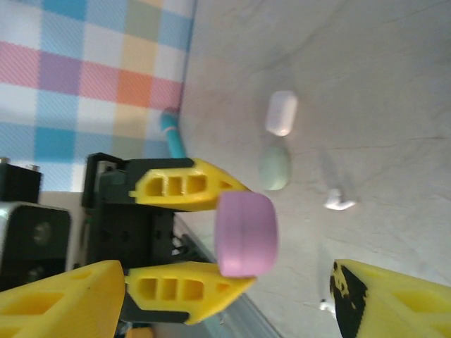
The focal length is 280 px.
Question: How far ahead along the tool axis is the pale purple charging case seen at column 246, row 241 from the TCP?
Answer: About 27 mm.

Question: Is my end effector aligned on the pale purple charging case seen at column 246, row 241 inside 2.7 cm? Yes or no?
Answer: Yes.

